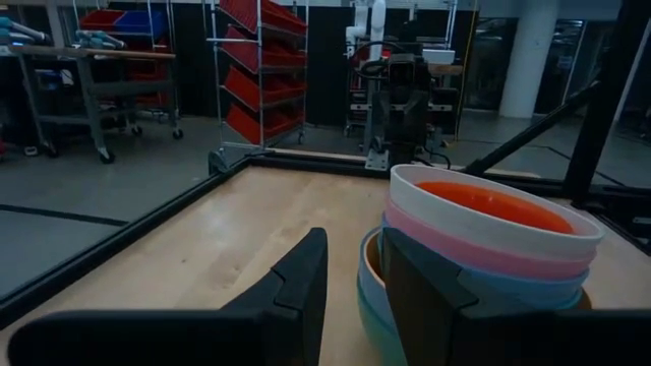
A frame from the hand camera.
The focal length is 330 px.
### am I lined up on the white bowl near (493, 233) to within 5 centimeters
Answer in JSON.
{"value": false}

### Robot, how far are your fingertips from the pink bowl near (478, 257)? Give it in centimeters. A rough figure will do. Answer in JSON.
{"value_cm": 12}

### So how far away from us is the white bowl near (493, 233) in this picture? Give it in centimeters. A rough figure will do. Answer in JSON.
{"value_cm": 19}

